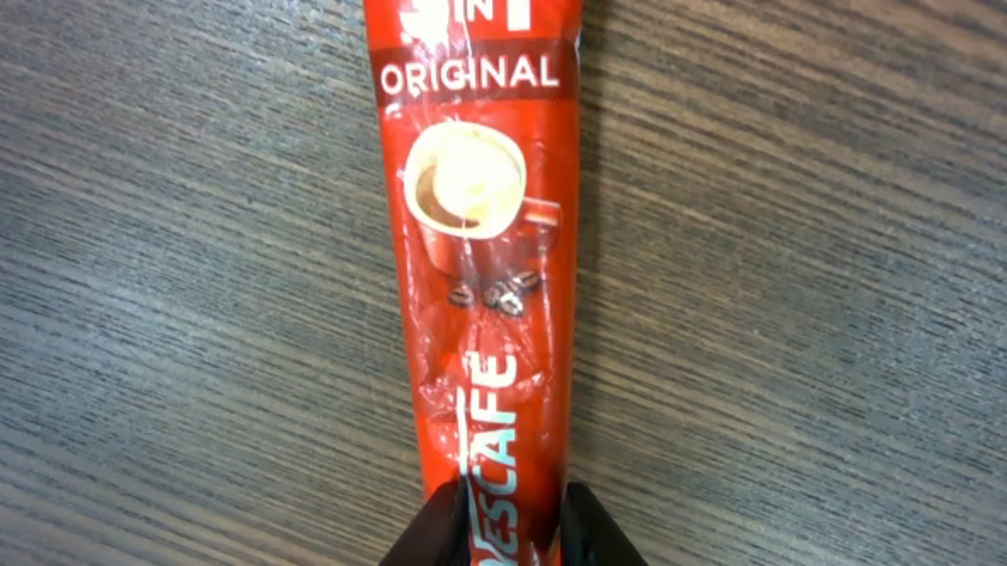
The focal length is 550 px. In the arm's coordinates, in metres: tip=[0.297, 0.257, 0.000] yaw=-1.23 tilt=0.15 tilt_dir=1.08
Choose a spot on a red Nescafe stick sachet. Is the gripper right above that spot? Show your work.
Red Nescafe stick sachet: at (483, 256)
Where the gripper would land: (513, 508)
Offset right in the picture ≈ -0.004 m
Offset up in the picture ≈ 0.046 m
Picture right, in the arm's axes = (cos(yaw), sin(yaw)) = (cos(-1.23), sin(-1.23)) = (0.334, -0.942)
Picture up, in the arm's axes = (-sin(yaw), cos(yaw)) = (0.942, 0.334)
Move = offset right × picture right + offset up × picture up = -0.004 × (0.334, -0.942) + 0.046 × (0.942, 0.334) = (0.042, 0.019) m
Goal = tip + move = (0.297, 0.257) + (0.042, 0.019) = (0.339, 0.276) m
Distance to move = √(0.042² + 0.019²) = 0.046 m
Lined up (within 0.02 m)? 0.046 ≥ 0.02, so no
